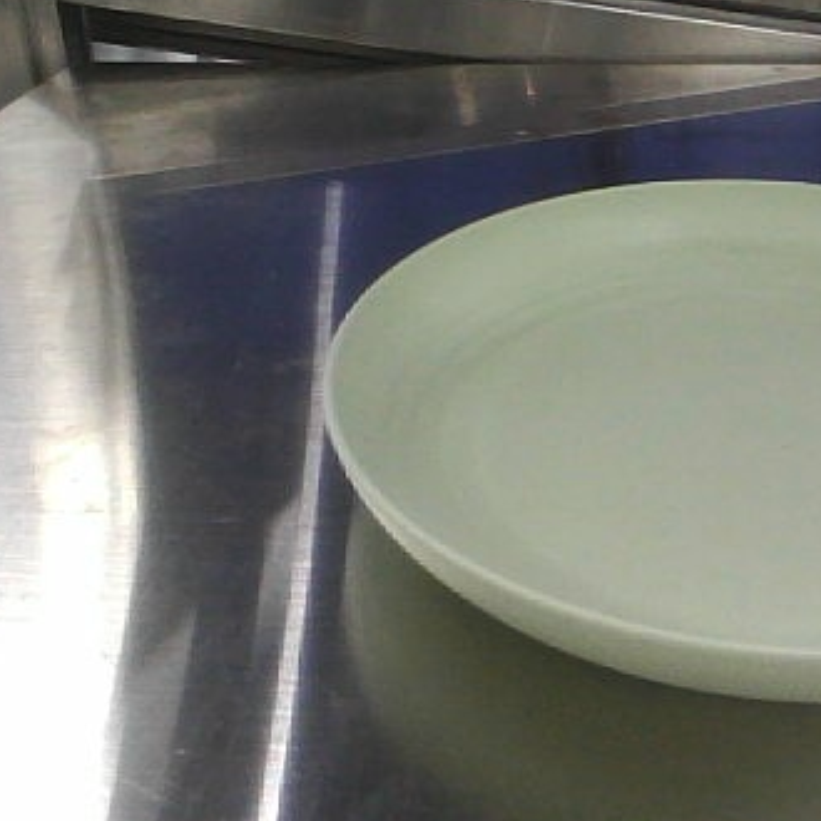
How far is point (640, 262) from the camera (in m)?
0.413
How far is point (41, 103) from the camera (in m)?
0.682
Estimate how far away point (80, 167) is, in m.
0.702
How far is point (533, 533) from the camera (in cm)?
29.5
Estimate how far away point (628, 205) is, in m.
0.416
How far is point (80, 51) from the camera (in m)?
0.712
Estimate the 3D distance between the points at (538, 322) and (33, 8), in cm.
42.5
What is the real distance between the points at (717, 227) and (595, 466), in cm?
12.5
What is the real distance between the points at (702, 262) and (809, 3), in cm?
32.3
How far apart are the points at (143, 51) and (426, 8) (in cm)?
20.0
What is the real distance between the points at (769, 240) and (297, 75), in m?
0.418
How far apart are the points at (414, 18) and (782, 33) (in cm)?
20.8
